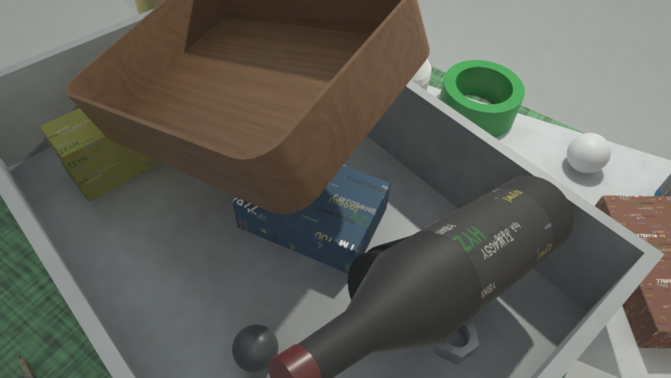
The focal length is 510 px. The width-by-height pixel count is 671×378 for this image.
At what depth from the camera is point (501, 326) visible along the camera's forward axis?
51.5 cm

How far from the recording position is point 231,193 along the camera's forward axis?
1.367ft

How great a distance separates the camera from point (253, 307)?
1.705 feet

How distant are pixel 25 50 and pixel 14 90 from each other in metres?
1.542

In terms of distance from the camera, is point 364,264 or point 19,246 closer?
point 364,264

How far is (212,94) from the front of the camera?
52.6 centimetres

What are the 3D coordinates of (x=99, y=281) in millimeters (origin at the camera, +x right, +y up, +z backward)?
(-248, -97, -533)

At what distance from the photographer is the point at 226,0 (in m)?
0.604

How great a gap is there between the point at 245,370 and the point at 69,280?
178mm

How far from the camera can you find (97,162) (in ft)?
1.865

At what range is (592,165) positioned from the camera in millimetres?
619

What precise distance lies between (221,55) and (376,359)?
0.366m

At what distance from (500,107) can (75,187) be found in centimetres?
53.5

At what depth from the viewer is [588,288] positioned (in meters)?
0.509

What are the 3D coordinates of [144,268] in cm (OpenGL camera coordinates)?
(-20.4, -8.5, -54.4)

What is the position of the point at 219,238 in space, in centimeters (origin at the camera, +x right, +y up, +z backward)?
(-13.0, -5.6, -57.0)

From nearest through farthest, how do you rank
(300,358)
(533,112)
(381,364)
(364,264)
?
(300,358) → (364,264) → (381,364) → (533,112)

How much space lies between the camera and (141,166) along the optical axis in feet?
2.016

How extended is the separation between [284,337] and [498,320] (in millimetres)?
217

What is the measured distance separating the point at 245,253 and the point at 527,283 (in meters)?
0.307

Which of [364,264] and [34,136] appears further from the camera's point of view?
[34,136]

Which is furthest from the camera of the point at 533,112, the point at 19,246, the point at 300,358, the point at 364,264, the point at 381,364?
the point at 533,112
